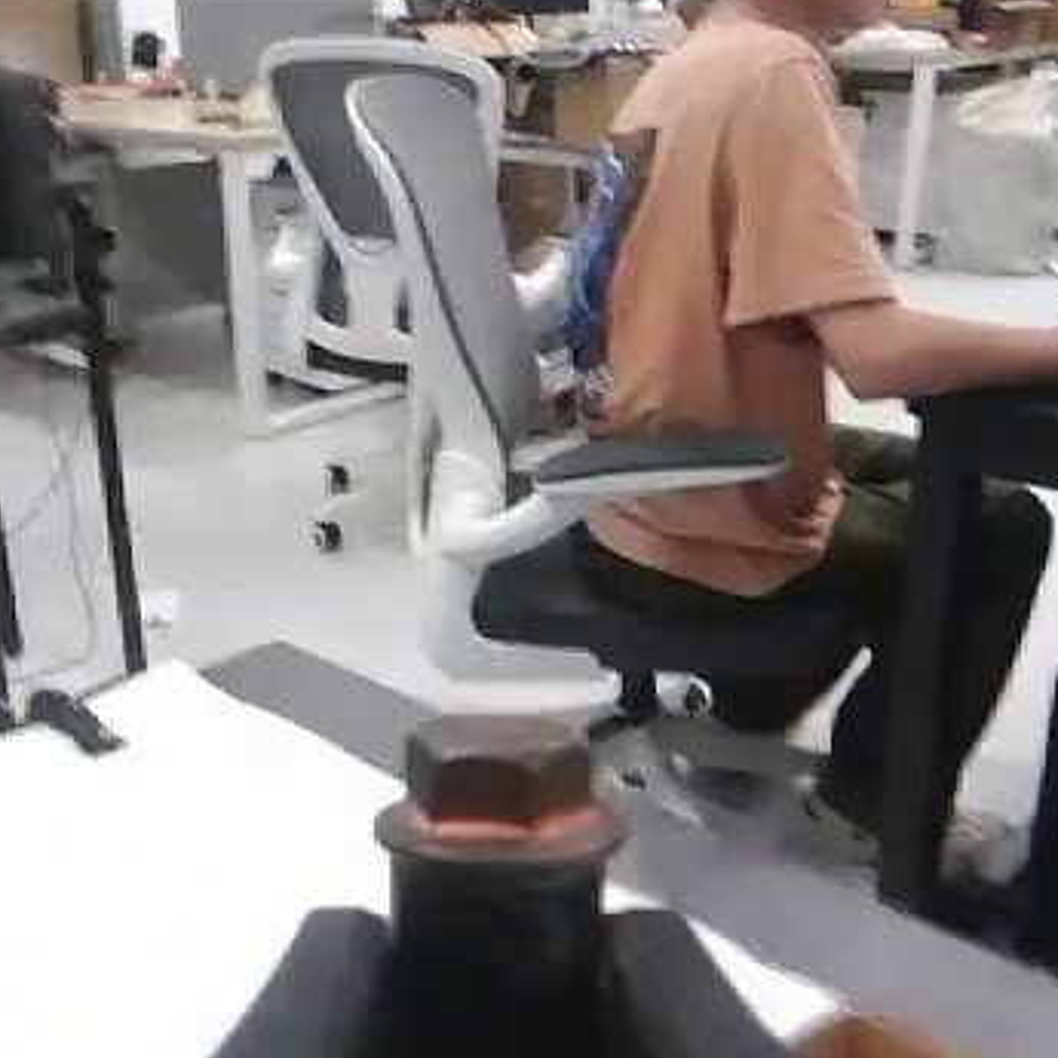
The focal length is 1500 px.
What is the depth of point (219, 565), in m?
2.89
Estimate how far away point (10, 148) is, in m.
0.15
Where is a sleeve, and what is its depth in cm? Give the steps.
Location: (801, 253)
Endpoints: (766, 72), (810, 313)
Apparent size = √((810 - 766)² + (313 - 72)²) = 245 px
Physical size ≈ 22.5 cm
Distance from the camera = focal length × physical size / apparent size = 1500 × 22.5 / 245 = 137.8 cm
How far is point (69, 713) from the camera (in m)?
0.81
